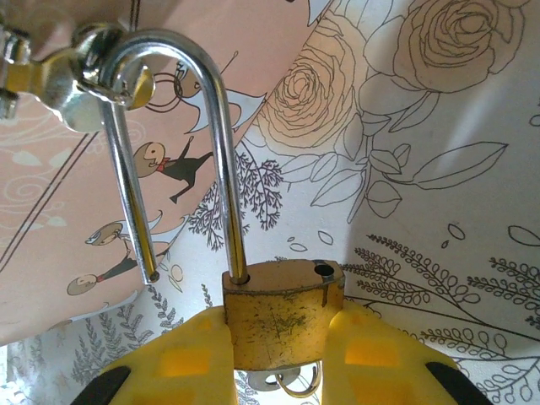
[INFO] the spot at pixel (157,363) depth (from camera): 6.9 cm
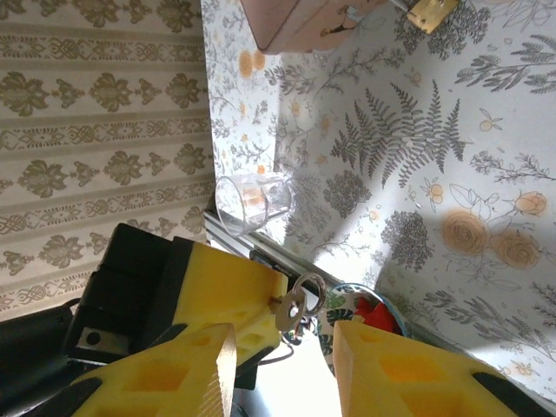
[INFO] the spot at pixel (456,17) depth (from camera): 25.7 cm
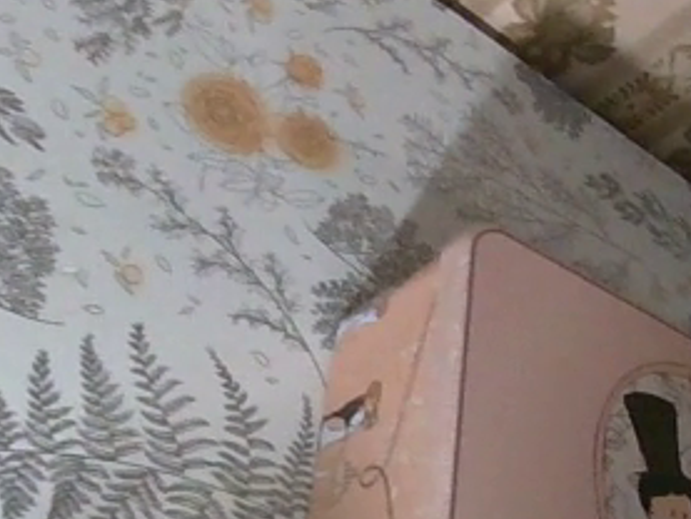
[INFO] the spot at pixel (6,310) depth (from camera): 32.3 cm
